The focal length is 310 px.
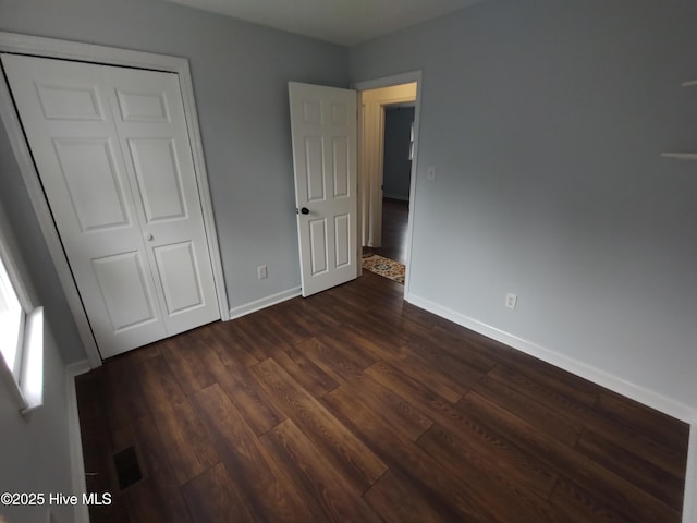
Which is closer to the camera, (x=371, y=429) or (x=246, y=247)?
(x=371, y=429)

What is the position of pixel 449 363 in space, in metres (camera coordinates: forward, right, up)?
(2.23, 0.73, -0.74)

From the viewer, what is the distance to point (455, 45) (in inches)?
87.0

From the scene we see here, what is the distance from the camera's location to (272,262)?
9.75 ft

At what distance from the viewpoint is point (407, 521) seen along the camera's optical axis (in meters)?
1.29

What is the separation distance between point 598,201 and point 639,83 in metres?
0.61

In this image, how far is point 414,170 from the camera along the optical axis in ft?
8.93

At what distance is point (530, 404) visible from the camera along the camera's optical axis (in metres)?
1.87

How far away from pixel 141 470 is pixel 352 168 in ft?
9.17

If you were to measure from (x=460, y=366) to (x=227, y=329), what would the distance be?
190cm

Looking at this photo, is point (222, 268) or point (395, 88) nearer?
point (222, 268)

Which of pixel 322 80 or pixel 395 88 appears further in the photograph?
pixel 395 88

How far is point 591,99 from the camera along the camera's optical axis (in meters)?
1.74

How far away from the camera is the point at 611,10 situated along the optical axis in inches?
63.0

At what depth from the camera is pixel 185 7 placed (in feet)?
6.67

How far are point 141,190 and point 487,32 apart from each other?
258 cm

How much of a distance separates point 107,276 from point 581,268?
3159mm

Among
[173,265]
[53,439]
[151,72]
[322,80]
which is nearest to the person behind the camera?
[53,439]

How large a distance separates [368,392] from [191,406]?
3.55ft

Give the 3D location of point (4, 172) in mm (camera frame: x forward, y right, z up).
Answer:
(1691, -1895, 490)

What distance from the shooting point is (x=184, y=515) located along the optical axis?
4.26 feet

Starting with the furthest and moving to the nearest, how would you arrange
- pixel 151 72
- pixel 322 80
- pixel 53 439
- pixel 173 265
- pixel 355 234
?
pixel 355 234 > pixel 322 80 > pixel 173 265 > pixel 151 72 > pixel 53 439

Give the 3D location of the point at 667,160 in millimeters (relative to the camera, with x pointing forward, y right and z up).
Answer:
(1577, 1638, 518)
